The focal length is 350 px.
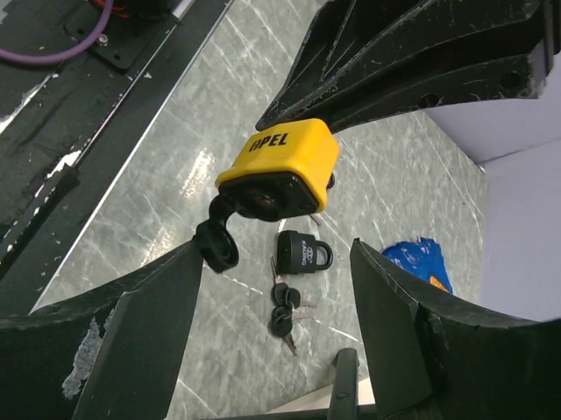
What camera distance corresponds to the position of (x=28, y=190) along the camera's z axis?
0.32 metres

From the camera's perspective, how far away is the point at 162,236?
0.38 meters

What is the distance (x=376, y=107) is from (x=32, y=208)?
12.58 inches

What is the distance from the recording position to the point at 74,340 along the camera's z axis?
0.06 m

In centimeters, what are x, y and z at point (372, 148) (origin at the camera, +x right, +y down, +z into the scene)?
(15.4, -10.7, 61.7)

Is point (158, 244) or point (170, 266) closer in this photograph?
point (170, 266)

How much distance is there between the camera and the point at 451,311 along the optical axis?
0.246 feet

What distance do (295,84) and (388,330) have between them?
0.430 ft

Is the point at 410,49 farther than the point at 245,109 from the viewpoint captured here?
No

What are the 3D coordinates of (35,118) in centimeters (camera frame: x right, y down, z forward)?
(-24.3, -8.7, 32.9)

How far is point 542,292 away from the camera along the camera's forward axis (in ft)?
2.11

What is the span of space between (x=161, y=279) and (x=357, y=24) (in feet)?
0.49

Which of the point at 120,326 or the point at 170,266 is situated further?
the point at 170,266

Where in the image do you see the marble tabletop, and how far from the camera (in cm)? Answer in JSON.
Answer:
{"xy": [175, 201], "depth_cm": 39.5}

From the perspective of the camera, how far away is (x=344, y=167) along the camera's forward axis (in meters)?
0.57

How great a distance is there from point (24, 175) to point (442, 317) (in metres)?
0.37

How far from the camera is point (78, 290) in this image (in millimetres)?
325

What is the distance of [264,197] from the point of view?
0.14 metres
